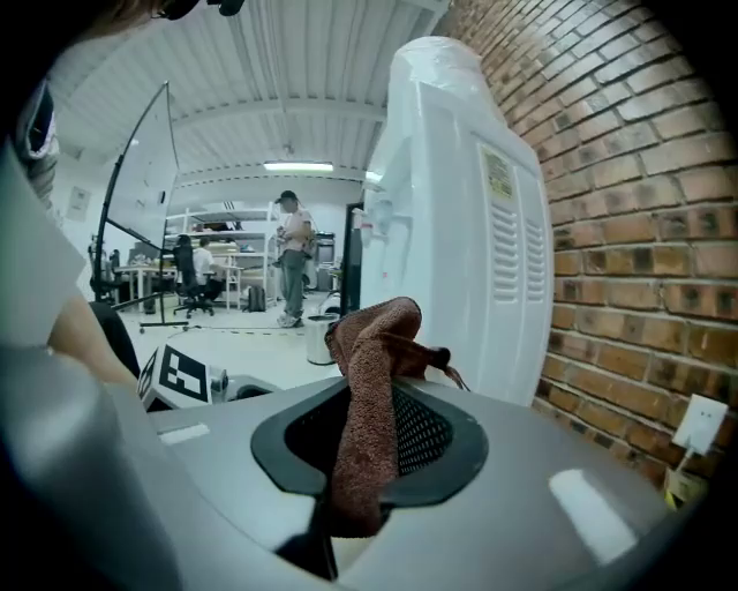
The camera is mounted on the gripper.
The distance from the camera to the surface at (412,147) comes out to 6.5 in.
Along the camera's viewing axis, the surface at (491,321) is 6.8 in out.
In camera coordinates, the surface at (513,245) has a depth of 7.1 in.
